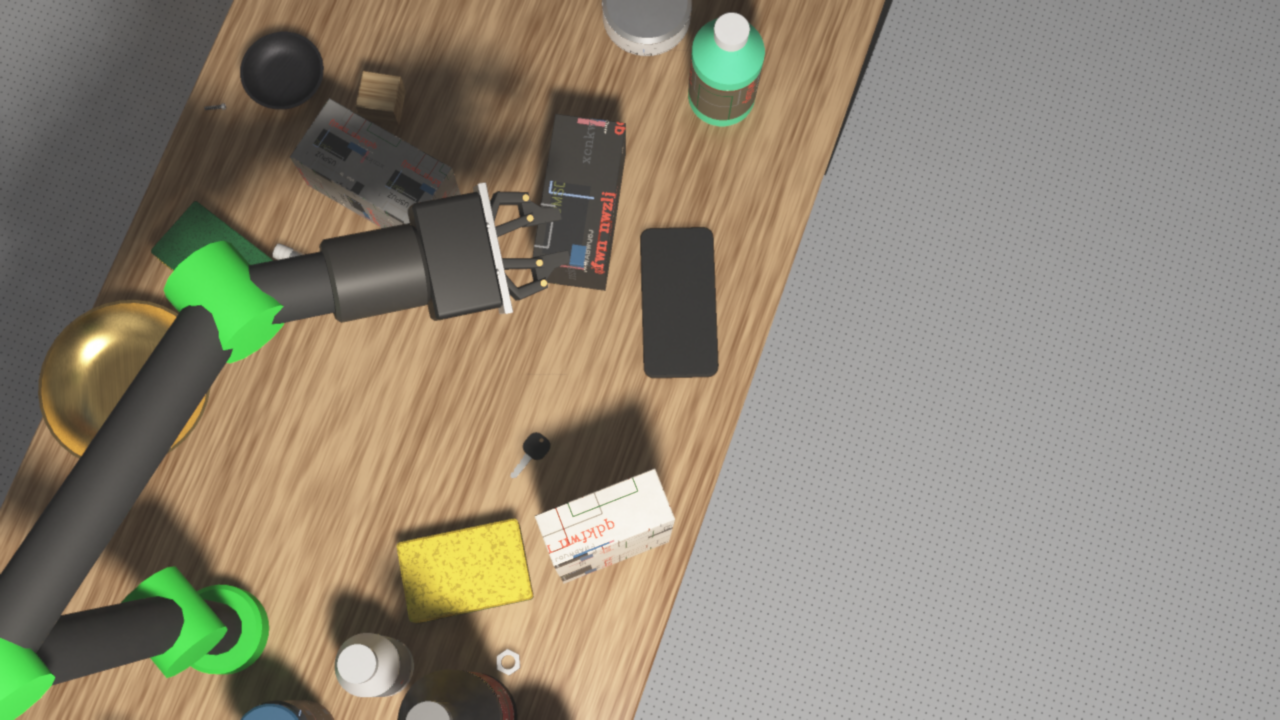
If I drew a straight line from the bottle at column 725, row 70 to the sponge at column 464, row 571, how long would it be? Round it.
roughly 0.5 metres
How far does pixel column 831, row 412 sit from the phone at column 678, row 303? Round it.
roughly 0.8 metres
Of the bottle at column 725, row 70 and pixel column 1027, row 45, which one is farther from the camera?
pixel column 1027, row 45
